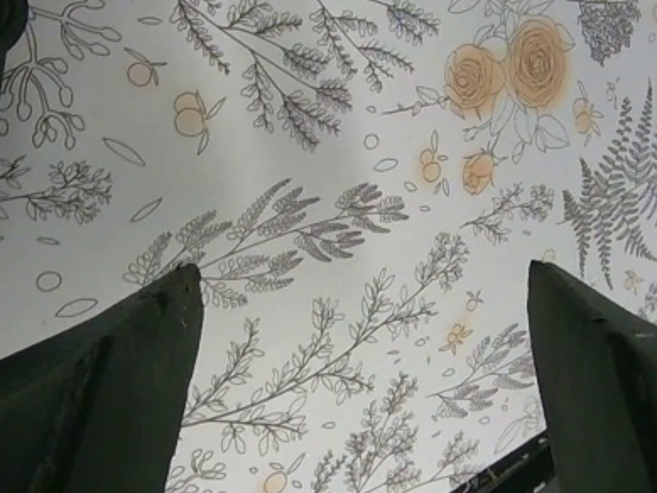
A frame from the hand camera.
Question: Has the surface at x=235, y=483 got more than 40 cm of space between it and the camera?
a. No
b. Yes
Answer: a

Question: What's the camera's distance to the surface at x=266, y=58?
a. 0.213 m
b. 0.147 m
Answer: a

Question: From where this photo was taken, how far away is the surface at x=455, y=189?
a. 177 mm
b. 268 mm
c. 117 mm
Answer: b

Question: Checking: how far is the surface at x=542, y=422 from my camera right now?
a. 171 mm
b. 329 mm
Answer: b

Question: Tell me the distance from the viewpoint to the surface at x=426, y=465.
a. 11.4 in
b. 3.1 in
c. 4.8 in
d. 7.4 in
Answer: a

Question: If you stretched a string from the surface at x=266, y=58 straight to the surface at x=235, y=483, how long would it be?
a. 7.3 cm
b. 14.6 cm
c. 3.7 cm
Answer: b

